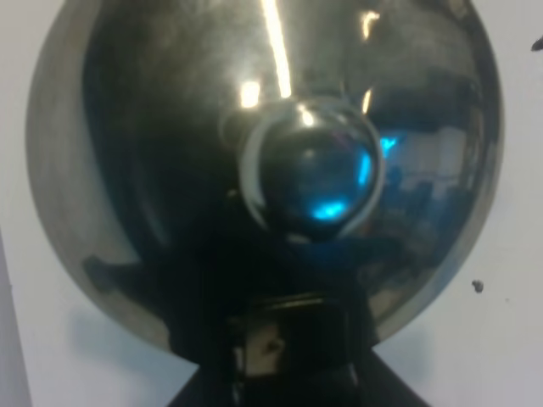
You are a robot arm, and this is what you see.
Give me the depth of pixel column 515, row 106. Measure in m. About 0.241m
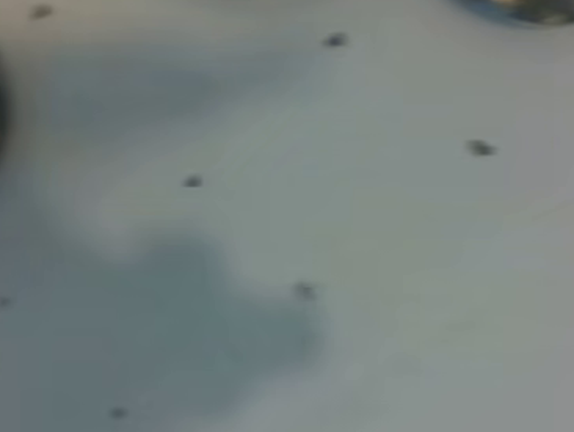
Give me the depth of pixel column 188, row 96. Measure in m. About 0.370m
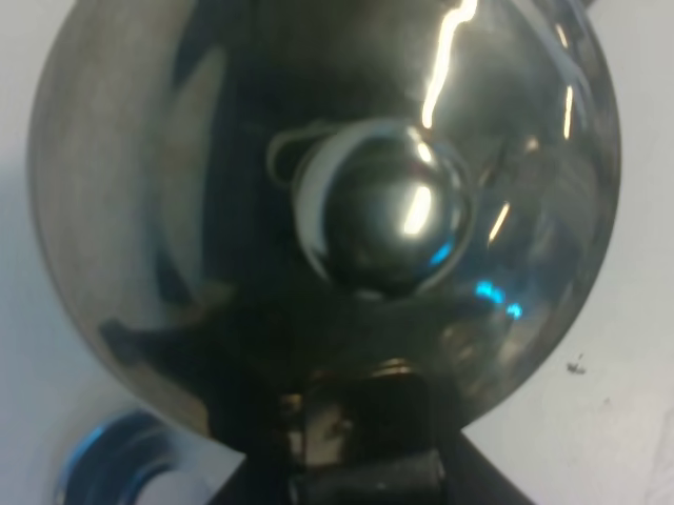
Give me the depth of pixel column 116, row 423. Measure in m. About 0.280m
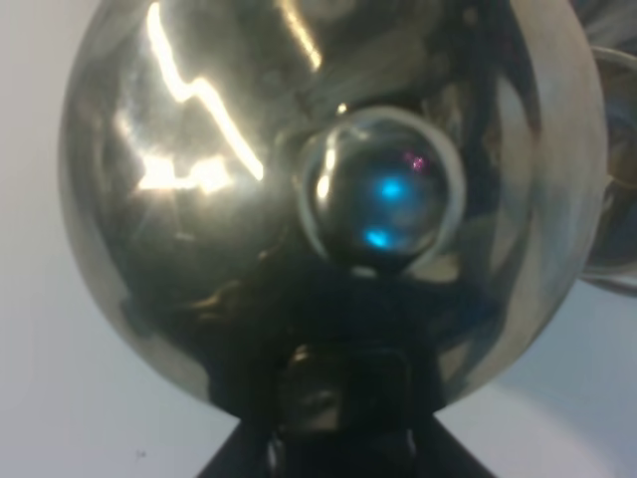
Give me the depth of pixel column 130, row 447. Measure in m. About 0.265m
